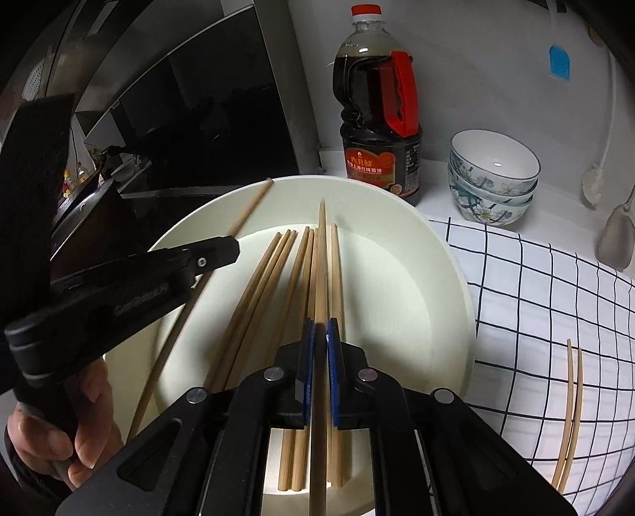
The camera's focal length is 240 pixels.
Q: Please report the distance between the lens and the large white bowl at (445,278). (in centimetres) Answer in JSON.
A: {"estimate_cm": 14.8}
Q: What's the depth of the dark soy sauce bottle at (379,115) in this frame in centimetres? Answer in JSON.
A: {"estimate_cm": 21.8}
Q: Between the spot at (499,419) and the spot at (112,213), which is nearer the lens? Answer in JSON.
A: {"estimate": "spot at (499,419)"}
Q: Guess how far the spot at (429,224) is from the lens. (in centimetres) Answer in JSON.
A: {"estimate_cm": 16.2}
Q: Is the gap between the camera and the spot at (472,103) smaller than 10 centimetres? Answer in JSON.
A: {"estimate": false}
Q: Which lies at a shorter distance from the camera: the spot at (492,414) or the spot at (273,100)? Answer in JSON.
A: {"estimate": "spot at (492,414)"}
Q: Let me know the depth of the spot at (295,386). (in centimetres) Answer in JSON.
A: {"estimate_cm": 7.3}
